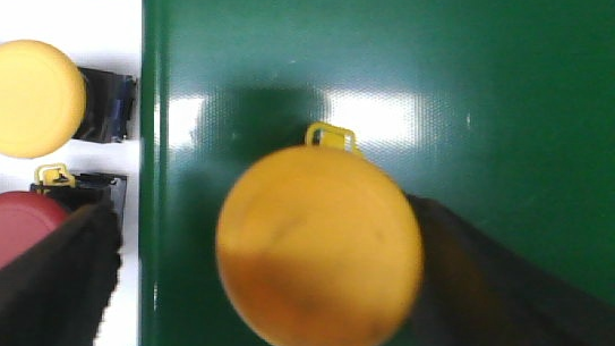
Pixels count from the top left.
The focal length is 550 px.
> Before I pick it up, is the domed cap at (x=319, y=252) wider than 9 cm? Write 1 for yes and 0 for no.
0
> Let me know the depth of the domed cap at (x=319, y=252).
10.7 cm.
